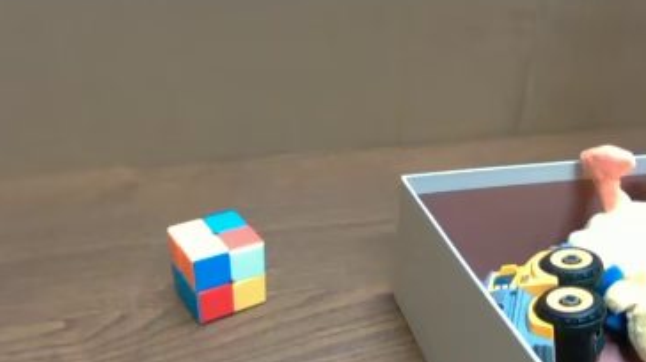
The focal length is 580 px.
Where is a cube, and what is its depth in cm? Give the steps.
Location: (215, 243)
Endpoints: (205, 218), (233, 313)
Span in pixels = √((233 - 205)² + (313 - 218)²) = 99 px
Actual span ≈ 6.7 cm
Distance from the camera = focal length · actual span / span in pixels = 580 · 6.7 / 99 = 39.3 cm
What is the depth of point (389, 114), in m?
0.628
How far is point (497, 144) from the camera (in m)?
0.649
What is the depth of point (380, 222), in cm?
49.7
